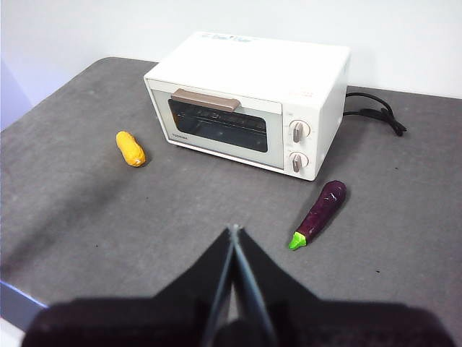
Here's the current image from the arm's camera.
Width of the purple eggplant please. No need to be exact.
Looks like 4 cm.
What's the z-distance of the purple eggplant from the camera? No need to be exact.
The purple eggplant sits about 60 cm away.
The purple eggplant, length end to end? No need to be exact.
15 cm or so.
